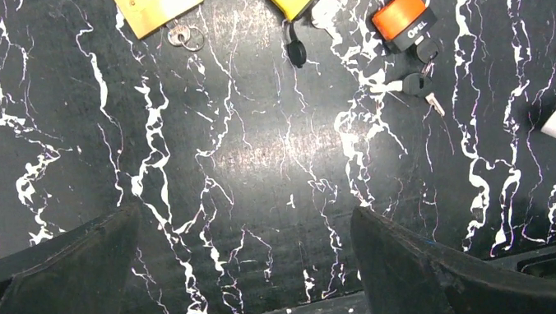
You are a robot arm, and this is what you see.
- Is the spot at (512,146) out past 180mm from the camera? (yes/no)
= yes
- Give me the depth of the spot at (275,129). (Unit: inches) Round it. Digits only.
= 14
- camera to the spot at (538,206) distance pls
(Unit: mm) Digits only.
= 449
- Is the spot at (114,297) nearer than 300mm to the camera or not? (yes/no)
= yes
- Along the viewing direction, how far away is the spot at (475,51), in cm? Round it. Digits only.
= 38
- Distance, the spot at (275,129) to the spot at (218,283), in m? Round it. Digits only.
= 0.18
